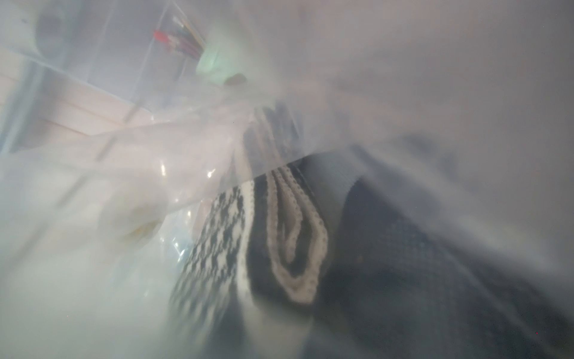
Q1. Who is nearer to the camera, the point at (x=419, y=42) or the point at (x=237, y=290)?
A1. The point at (x=237, y=290)

Q2. Estimate the true distance between the point at (x=115, y=106) and the point at (x=139, y=113).
A2. 0.051 m

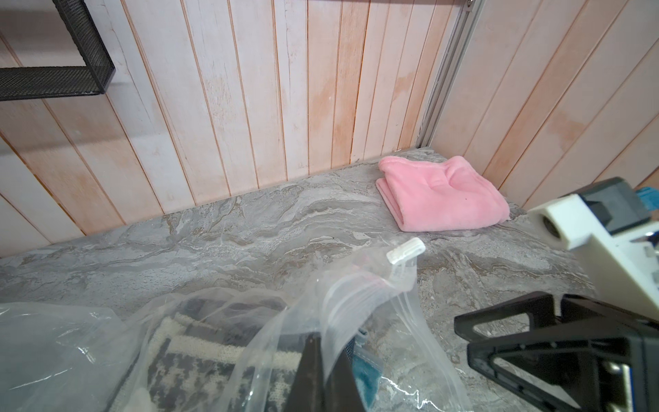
Q3. Who is nearer to the camera, the point at (x=89, y=287) or the point at (x=309, y=158)?
A3. The point at (x=89, y=287)

Q4. Estimate the true distance between the point at (x=193, y=59) and the point at (x=99, y=105).
A4. 0.155 m

